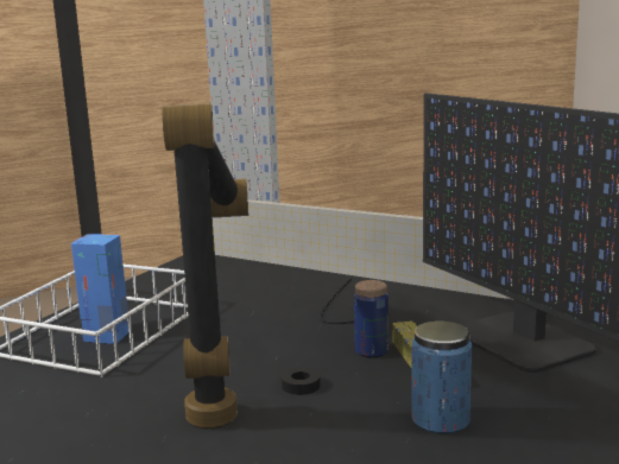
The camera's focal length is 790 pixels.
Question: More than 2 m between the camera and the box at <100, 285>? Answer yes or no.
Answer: no

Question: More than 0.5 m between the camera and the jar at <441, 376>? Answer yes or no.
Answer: yes

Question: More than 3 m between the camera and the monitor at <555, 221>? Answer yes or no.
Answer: no

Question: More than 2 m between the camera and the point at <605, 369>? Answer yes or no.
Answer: no

